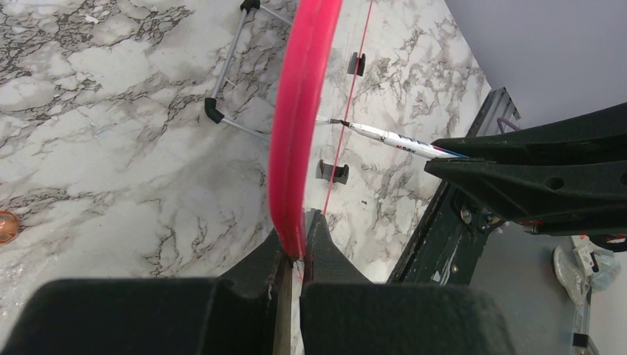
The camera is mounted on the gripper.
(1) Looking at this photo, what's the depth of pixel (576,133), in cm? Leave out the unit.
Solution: 19.4
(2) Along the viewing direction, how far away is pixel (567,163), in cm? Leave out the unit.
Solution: 21.2
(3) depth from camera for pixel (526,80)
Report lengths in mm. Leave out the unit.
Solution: 715
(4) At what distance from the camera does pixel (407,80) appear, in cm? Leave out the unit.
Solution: 52.6
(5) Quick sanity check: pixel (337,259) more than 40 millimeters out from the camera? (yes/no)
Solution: yes
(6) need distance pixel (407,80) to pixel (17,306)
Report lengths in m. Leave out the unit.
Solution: 0.530
